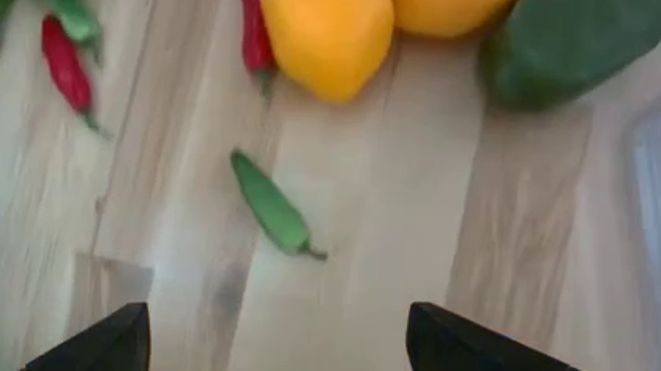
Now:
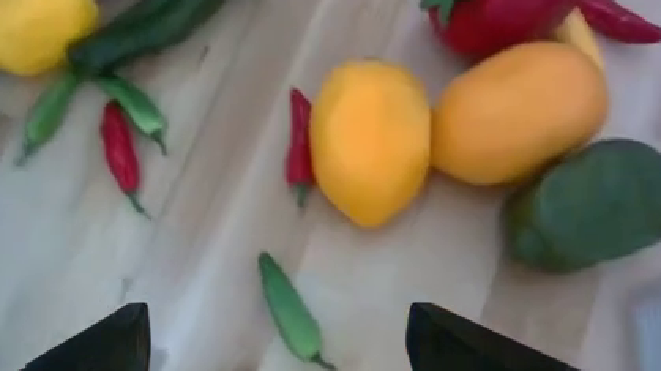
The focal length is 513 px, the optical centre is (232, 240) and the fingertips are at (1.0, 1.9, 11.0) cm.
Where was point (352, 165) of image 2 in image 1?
[313, 37]
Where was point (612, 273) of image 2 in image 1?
[605, 102]
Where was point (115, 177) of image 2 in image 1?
[65, 97]
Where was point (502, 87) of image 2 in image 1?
out of view
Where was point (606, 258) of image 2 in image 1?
[596, 80]
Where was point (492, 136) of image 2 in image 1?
out of view
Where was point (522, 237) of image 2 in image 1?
[502, 80]
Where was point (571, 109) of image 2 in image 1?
out of view
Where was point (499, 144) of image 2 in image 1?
out of view
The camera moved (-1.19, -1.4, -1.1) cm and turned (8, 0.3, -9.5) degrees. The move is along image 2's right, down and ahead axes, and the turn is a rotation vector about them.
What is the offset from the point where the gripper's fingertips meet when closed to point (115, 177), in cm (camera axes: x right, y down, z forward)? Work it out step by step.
Same point in image 1: (65, 97)
Lens distortion: small
Without the rotation = (65, 97) rotated by (-8, -0.3, 9.5) degrees = (87, 147)
Parallax in y = 147 - 177 = -30 px
Pixels from centre = 147 - 240 = -93 px
Depth = (focal length · move down - pixels from centre · move ahead) / parallax = (513 · (-1.4) - (-93) · (-1.1)) / (-30) = (-718.2 - 102.3) / (-30) = -820.5 / (-30) = 27.4 cm
Right of the camera = (x - centre x) · depth / focal length = (115 - 232) · 27.4 / 513 = -6.2 cm
Down from the camera = (y - centre y) · depth / focal length = (177 - 240) · 27.4 / 513 = -3.4 cm
From the fingertips = (right, down, depth) - fingertips = (-6.2, -3.4, 27.4) - (1.0, 1.9, 11.0) = (-7.2, -5.3, 16.4) cm
Is that point where the fingertips would close? no
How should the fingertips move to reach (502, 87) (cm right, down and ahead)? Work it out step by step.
Same point in image 1: out of view, so can't triangulate
Estimated depth ≈ 21.7 cm
Right of the camera ≈ 11.6 cm
Down from the camera ≈ -6.6 cm
From the fingertips = (right, down, depth) - fingertips = (11.6, -6.6, 21.7) - (1.0, 1.9, 11.0) = (10.6, -8.5, 10.7) cm
Is that point where the fingertips would close? no
